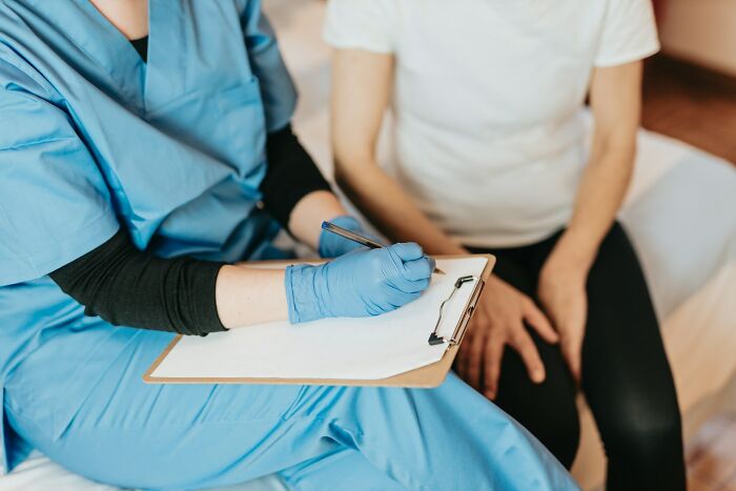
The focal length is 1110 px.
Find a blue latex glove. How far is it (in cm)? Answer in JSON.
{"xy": [358, 283], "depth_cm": 102.8}
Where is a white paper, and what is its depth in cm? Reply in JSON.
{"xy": [331, 340], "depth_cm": 105.3}
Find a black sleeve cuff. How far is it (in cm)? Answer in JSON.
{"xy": [143, 288], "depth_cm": 107.2}
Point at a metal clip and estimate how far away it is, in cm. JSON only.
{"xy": [461, 325], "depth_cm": 101.1}
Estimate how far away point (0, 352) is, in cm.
112.8
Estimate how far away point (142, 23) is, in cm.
113.3
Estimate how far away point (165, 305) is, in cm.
106.9
